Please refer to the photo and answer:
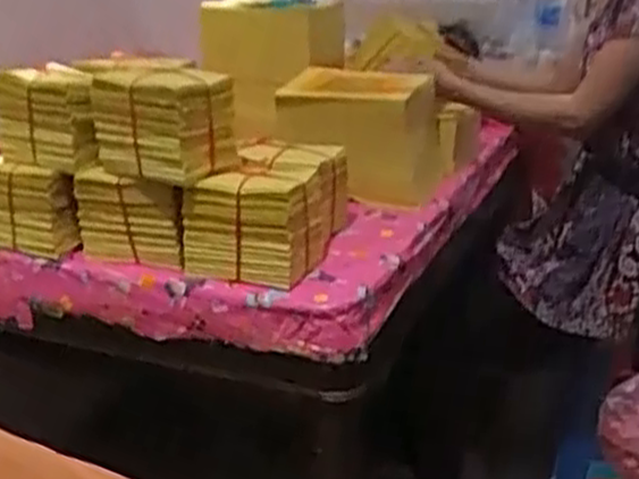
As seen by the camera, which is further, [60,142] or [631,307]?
[631,307]

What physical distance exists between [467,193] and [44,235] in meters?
0.87

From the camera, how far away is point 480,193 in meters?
1.91

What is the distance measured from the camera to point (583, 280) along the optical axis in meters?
1.65

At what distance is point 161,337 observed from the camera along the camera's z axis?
1344mm

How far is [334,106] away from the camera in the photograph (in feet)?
4.83

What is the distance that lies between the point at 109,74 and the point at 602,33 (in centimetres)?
88.9

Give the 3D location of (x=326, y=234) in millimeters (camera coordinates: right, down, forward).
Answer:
(10, -8, 1380)

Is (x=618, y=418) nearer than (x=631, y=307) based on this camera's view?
Yes

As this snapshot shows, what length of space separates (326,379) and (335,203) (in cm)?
26.6

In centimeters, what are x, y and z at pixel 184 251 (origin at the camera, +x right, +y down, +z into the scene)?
(-19.4, 1.7, 129.3)

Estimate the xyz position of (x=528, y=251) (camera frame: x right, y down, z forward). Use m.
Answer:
(0.401, 0.023, 1.735)

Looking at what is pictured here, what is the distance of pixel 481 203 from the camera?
1918 millimetres

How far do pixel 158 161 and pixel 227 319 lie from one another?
0.786ft

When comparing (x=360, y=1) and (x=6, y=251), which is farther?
(x=360, y=1)

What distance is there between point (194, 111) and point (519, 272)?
0.80 metres

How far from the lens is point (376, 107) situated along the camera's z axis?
1.40 meters

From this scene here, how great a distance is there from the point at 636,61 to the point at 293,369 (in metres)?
0.77

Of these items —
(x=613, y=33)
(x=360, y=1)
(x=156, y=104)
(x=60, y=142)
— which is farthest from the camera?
(x=360, y=1)

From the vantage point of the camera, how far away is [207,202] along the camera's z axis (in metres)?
1.23

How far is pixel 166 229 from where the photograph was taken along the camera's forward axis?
4.246ft

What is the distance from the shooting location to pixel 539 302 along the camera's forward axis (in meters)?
1.69

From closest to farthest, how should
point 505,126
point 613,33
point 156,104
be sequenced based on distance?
point 156,104 < point 613,33 < point 505,126
